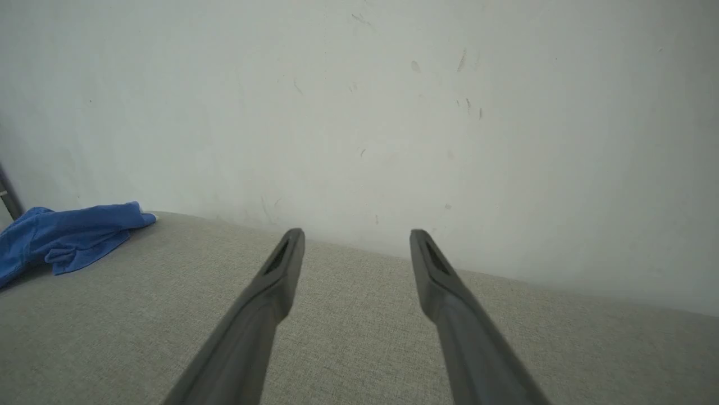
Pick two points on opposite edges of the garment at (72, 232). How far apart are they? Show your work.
Real size: about 8.1 cm
Opposite edges: (68, 211), (81, 268)
Size in pixels = sqrt((81 - 68)^2 + (268 - 211)^2) = 58 px
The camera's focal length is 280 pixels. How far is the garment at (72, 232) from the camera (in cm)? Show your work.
Depth = focal length * real size / size in pixels = 280 * 8.1 / 58 = 39.1 cm
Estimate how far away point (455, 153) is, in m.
0.42
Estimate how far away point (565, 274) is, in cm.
43.6
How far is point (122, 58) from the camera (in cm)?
58.2
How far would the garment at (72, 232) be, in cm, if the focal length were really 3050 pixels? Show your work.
Depth = focal length * real size / size in pixels = 3050 * 8.1 / 58 = 425.9 cm
